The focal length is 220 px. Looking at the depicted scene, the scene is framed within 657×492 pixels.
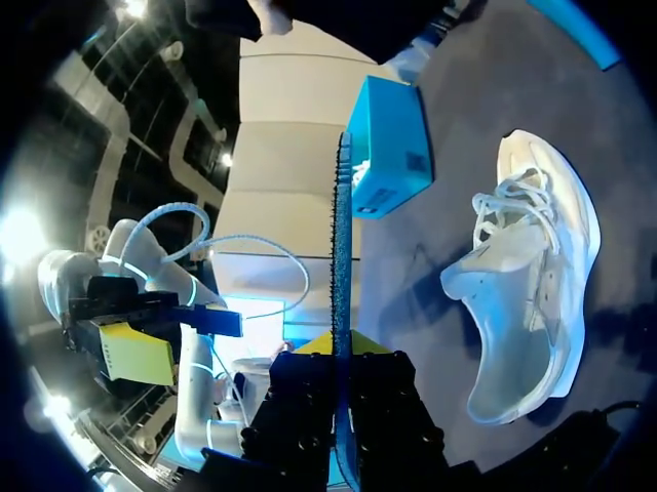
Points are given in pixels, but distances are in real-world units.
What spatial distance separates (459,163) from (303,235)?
5.475 ft

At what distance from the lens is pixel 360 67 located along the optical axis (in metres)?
1.427

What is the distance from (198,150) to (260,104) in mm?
3506

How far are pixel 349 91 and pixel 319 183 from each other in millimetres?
1010

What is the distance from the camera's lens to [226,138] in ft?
14.419

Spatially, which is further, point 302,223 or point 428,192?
point 302,223

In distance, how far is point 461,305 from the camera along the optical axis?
0.309 metres

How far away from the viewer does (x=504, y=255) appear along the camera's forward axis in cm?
9.0

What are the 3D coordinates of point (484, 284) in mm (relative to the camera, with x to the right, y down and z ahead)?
(121, 28, 155)

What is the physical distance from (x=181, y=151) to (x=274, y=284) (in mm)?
4177

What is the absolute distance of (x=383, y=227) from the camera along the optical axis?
69.9 centimetres

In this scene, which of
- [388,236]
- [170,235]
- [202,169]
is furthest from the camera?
[202,169]

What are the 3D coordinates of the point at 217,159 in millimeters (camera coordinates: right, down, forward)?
(-3210, -2363, 4462)

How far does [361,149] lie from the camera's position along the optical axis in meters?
0.747

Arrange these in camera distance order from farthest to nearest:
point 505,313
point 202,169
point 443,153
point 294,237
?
point 202,169 → point 294,237 → point 443,153 → point 505,313

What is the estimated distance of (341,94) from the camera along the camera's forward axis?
5.670 ft

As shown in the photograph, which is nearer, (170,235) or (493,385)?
(493,385)

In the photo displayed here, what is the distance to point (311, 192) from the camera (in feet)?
6.661

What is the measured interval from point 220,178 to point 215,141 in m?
1.057

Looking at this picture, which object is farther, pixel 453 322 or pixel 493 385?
pixel 453 322

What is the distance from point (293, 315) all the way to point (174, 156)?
436.4 centimetres

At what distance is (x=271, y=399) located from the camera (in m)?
0.063

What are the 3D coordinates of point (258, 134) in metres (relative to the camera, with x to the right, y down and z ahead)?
(-0.928, -1.282, 1.981)
